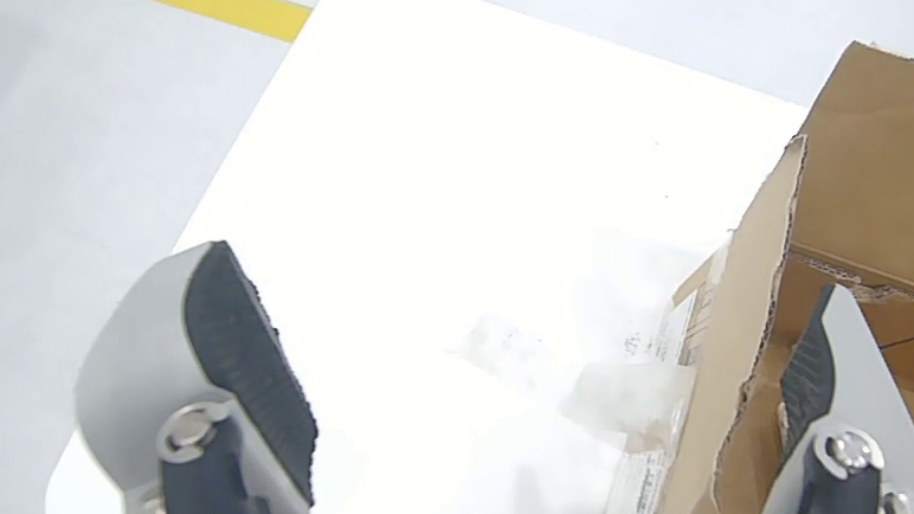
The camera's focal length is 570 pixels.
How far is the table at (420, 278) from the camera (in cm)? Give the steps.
Physical span ~ 38.4 cm
Opposite edges: (209, 186), (603, 359)
Span in pixels = sqrt((603 - 209)**2 + (359 - 186)**2) = 430 px
Distance = focal length * physical span / span in pixels = 570 * 38.4 / 430 = 50.9 cm
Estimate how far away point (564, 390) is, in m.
0.467
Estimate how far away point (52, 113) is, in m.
1.182
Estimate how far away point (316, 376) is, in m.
0.464
